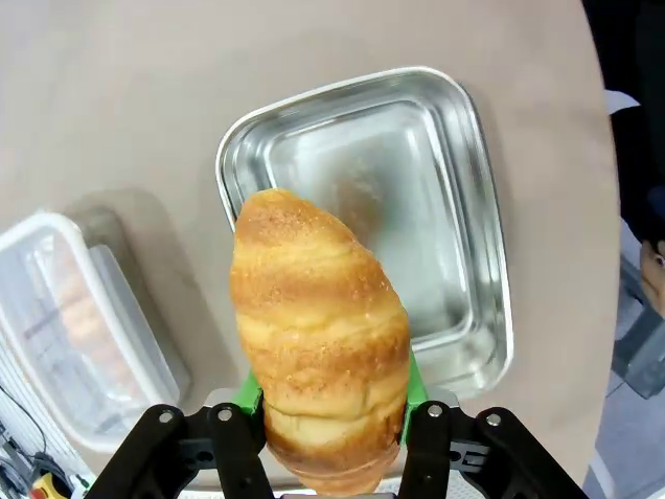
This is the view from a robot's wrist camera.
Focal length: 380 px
> Tell me the distance from the viewpoint to the roll seen at (317, 323).
A) 15.3 centimeters
B) 9.8 centimeters
B) 9.8 centimeters
> What's the distance from my viewpoint to point (509, 171)?
A) 21.9 centimeters
B) 10.3 centimeters
C) 46.7 centimeters
D) 4.8 centimeters
A) 21.9 centimeters
> Which one is farther, camera-wise: point (412, 63) or point (333, 290)?
A) point (412, 63)
B) point (333, 290)
A) point (412, 63)
> Tell me: point (546, 114) or point (563, 291), which is nearer the camera?
A) point (546, 114)
B) point (563, 291)
A) point (546, 114)
> In terms of distance to the camera, which is greater: point (138, 211) or point (379, 285)?
A) point (138, 211)
B) point (379, 285)
A) point (138, 211)
> Give me the direct distance from point (138, 211) to the roll seen at (317, 323).
A) 150.6 centimeters
B) 20.4 centimeters
C) 39.7 centimeters
D) 77.3 centimeters
B) 20.4 centimeters
> Measure the straight-line distance from point (509, 171) to point (333, 290).
A) 17.5 centimeters
B) 24.7 centimeters
A) 17.5 centimeters
